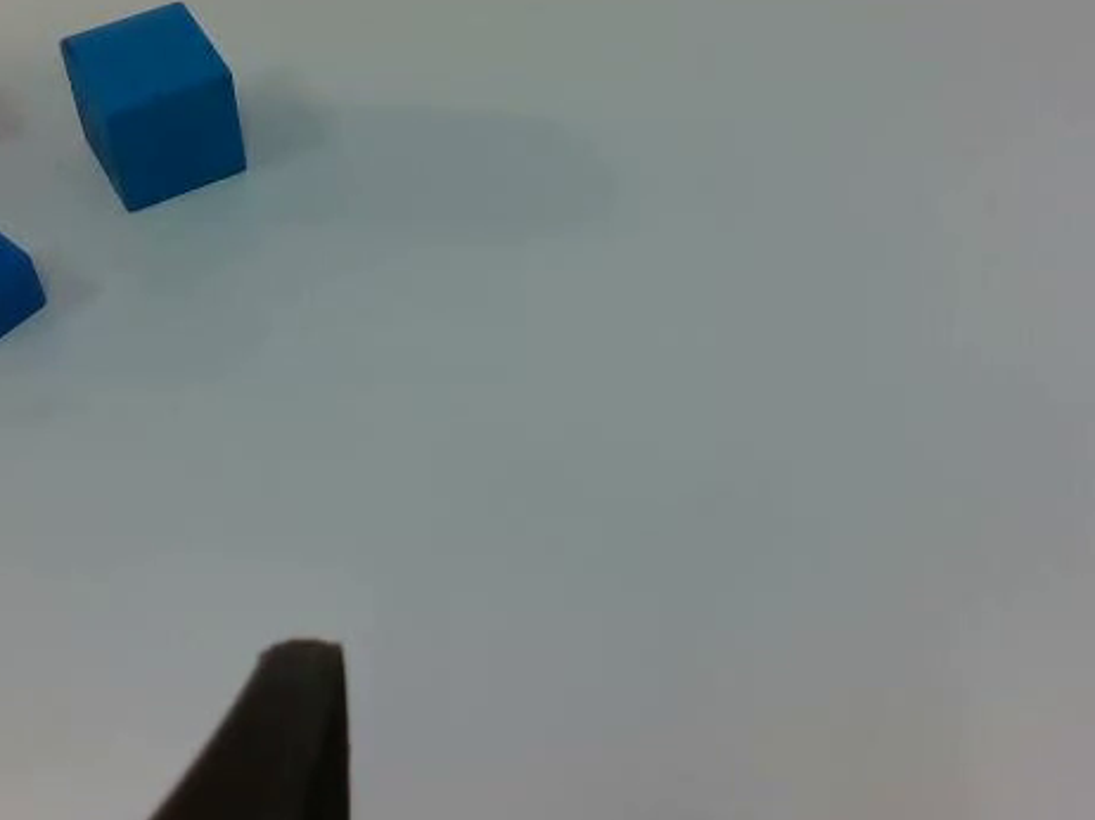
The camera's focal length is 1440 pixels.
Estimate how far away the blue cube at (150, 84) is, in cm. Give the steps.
Physical size ~ 6.7 cm
Opposite edges: (129, 17), (185, 190)
Size in pixels = sqrt((185 - 129)**2 + (190 - 17)**2) = 182 px
Depth = focal length * physical size / size in pixels = 1440 * 6.7 / 182 = 53.0 cm
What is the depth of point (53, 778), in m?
0.403
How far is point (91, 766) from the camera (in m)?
0.405
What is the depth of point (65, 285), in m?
0.526
